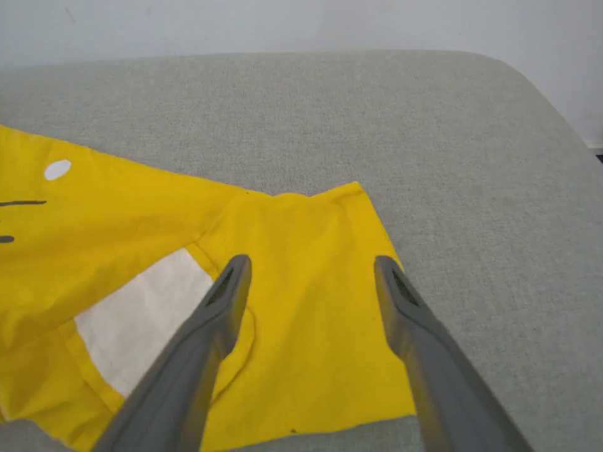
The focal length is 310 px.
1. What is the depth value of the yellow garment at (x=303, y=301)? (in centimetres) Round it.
16 centimetres.
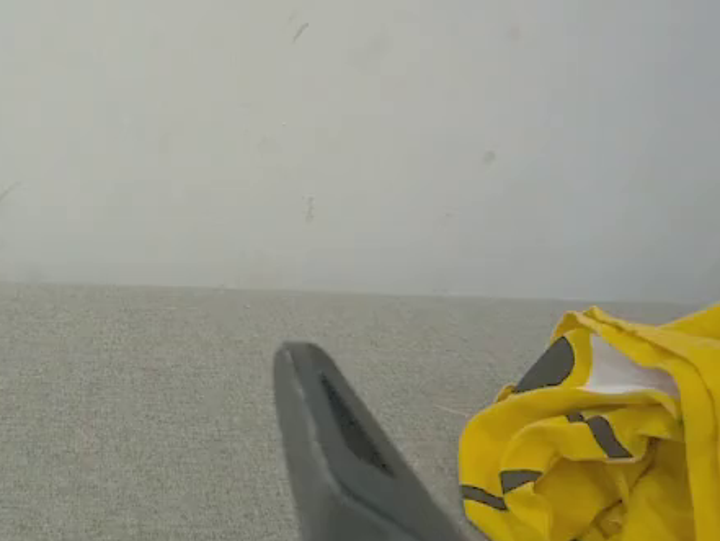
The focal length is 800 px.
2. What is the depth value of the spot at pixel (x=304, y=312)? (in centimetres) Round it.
44 centimetres.
